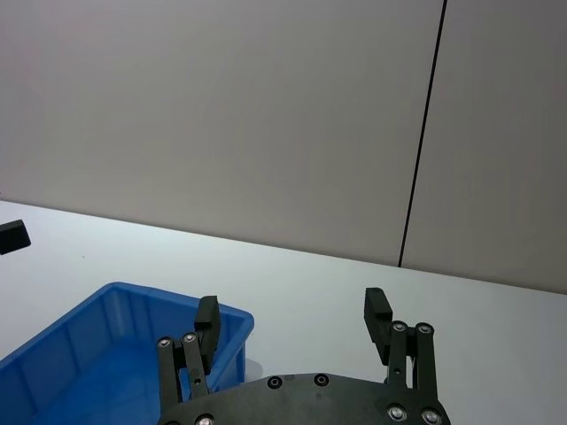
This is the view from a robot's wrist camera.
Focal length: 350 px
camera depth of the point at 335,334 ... 424 mm
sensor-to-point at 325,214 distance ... 578 mm
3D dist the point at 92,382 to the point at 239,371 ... 149 mm
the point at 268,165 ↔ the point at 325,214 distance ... 124 mm
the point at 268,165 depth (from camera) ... 571 mm
